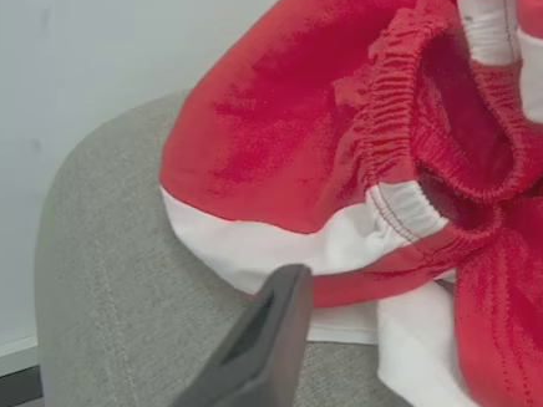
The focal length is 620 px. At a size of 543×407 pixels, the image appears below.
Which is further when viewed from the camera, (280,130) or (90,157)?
(90,157)

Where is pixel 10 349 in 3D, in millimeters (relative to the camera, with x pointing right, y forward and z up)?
(-215, 588, -126)

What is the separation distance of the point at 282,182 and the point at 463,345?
94 millimetres

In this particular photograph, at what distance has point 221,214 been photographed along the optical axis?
0.232m

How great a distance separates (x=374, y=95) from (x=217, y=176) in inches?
3.15

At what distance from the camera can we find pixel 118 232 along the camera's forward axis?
0.932 feet

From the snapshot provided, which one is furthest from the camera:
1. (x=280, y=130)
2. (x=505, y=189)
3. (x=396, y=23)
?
(x=280, y=130)

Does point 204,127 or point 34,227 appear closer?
point 204,127

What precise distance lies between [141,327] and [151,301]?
11 mm

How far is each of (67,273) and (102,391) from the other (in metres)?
0.076

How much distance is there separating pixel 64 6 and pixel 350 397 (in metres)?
0.382

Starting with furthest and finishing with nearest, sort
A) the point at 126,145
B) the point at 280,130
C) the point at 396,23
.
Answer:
the point at 126,145 → the point at 280,130 → the point at 396,23

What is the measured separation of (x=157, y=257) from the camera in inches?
10.26

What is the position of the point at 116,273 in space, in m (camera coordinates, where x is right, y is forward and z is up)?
(-0.058, 0.265, -0.028)

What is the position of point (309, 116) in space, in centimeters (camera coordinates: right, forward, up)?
(1.5, 23.2, 3.2)

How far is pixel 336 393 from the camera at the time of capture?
18.0 cm

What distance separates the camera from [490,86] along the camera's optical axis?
16.6cm

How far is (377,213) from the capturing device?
0.574 feet

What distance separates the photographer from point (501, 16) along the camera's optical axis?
16.3 centimetres

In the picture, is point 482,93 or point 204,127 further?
point 204,127

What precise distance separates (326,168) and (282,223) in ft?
0.080

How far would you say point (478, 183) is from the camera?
0.545 feet

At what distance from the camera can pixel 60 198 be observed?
1.096 feet
